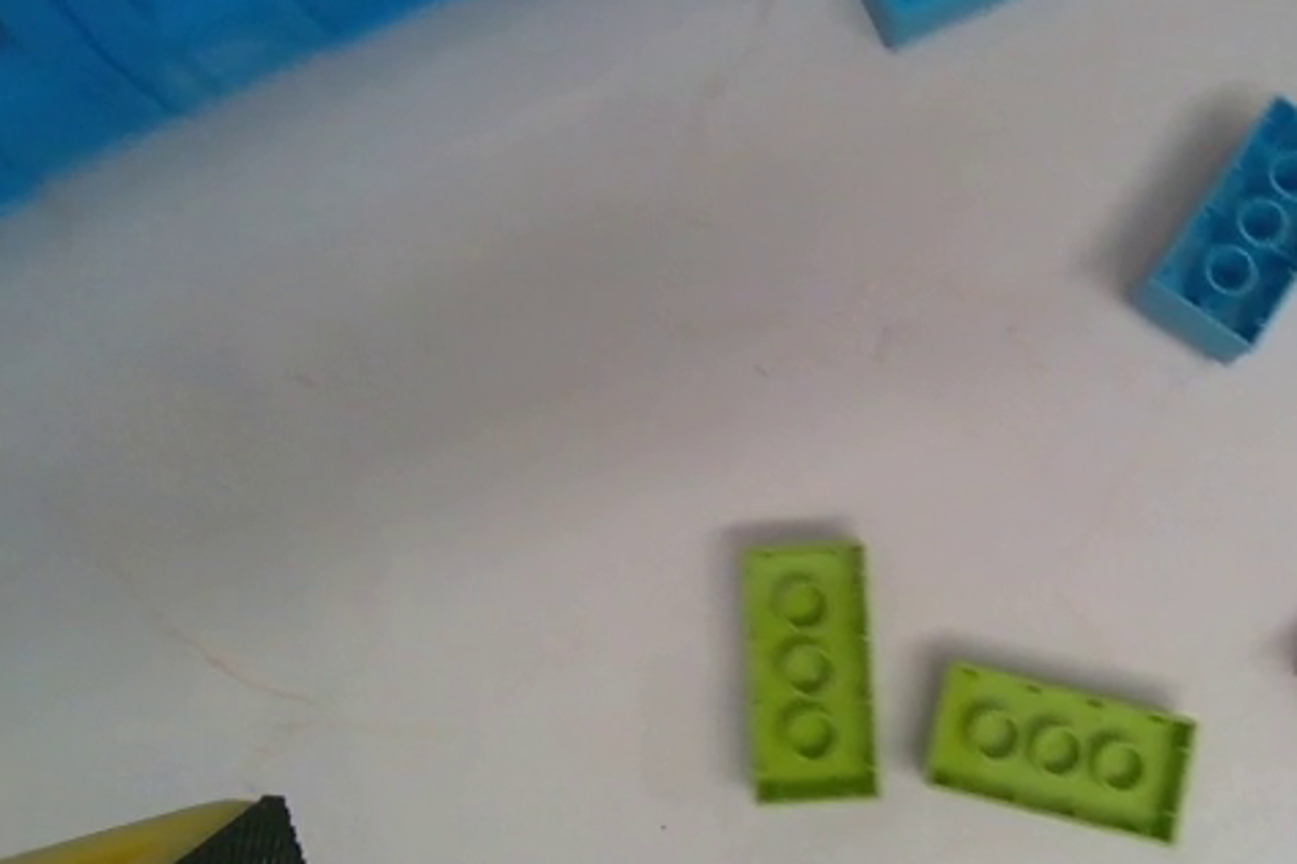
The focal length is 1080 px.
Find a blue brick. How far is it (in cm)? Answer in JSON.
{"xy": [1238, 259], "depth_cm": 27.8}
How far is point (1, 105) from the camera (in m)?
0.245
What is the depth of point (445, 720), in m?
0.278
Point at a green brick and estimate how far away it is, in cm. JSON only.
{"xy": [1024, 741], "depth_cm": 27.0}
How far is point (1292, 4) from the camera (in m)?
0.311
